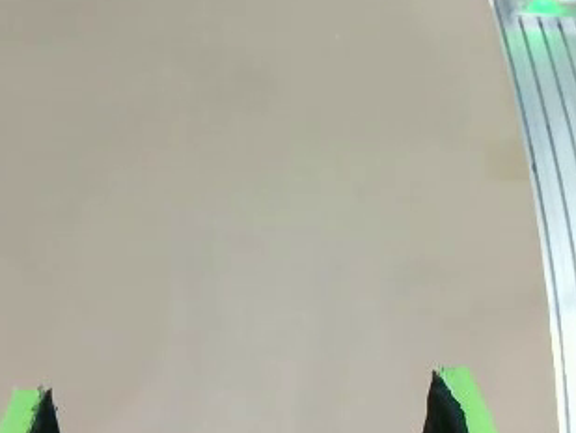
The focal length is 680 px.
At what distance from the camera does the bare tabletop seen at (228, 107) appear? Give it in mm. No need to be exact. Just the number.
Answer:
605
Is the spot at (571, 206) more in the foreground than the spot at (176, 361)?
Answer:
no
Next, the distance between the spot at (513, 34) and the bare tabletop seen at (228, 107). Give it in mm. No need to be exact. Just the number.
Answer:
453
Find the distance between the spot at (513, 34) and the camera. Give it in mm. No need to be exact. Just the number.
Answer:
847
How far is the spot at (176, 361) from the spot at (304, 237)? Give it in mm. No need to be exact. Just the number.
Answer:
143
Find the depth of the spot at (252, 239). Give it in mm. No need to be exact. Just the number.
Answer:
548
For this image, determine the depth of the spot at (192, 107). Give it in mm. No need to be exact. Just the number.
Answer:
604
From the viewpoint of this shot, is the spot at (75, 359) under 200 mm away?
Answer:
no
